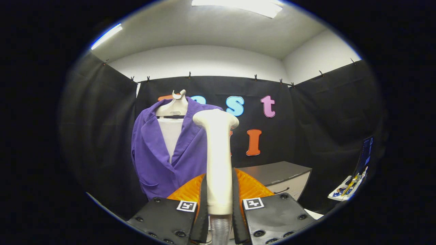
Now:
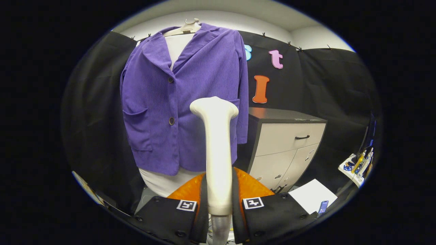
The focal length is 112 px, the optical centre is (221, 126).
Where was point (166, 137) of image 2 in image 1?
hidden
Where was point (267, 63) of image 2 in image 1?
[259, 113]
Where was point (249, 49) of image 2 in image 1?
[242, 102]
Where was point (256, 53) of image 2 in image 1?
[248, 104]
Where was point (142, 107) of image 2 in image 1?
[154, 181]
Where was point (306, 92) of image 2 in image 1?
[299, 133]
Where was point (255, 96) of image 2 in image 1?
[249, 150]
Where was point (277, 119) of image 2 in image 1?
hidden
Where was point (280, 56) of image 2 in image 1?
[272, 102]
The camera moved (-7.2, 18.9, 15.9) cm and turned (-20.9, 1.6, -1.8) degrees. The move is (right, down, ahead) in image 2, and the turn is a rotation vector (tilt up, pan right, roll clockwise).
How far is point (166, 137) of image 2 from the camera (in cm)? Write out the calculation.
Match in image 1: hidden, so can't triangulate
Depth ≈ 29.0 cm
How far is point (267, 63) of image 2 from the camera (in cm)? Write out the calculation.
Match in image 1: (259, 113)
Lens distortion: too large to triangulate
Depth ≈ 88.4 cm
